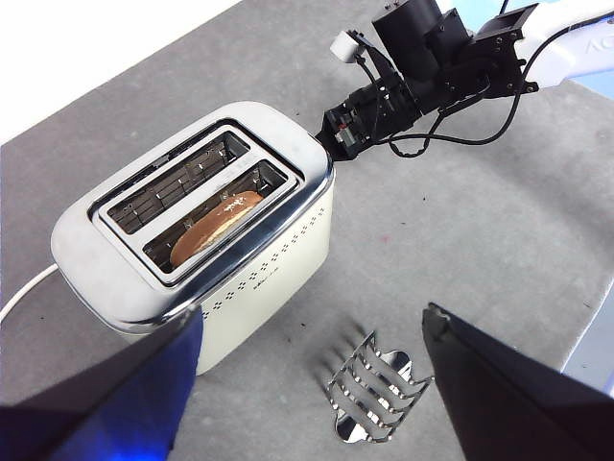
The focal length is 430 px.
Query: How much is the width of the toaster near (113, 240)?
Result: Approximately 248 millimetres.
